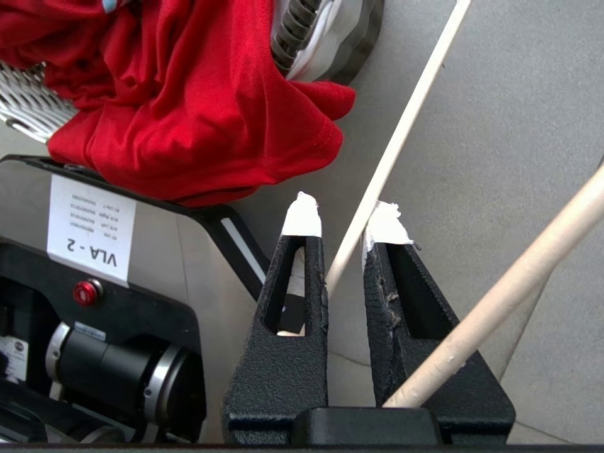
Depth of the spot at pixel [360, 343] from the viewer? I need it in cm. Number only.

62.9

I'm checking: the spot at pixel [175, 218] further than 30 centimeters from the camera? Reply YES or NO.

YES

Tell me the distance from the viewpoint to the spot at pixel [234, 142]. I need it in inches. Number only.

10.1

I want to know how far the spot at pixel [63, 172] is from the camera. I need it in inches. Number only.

16.3

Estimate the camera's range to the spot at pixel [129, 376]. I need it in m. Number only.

0.510

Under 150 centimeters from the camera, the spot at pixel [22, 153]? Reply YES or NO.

YES

